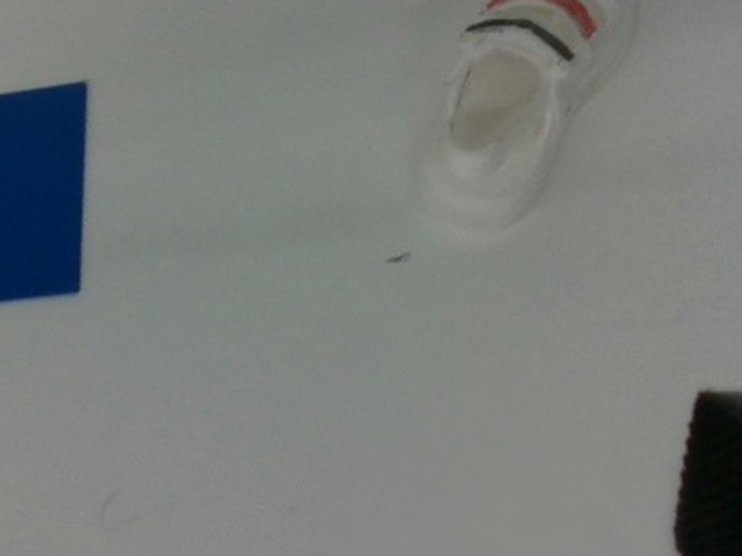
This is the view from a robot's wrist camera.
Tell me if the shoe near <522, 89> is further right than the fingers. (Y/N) Y
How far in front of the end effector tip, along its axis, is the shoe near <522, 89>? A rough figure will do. It's 0.26 metres.
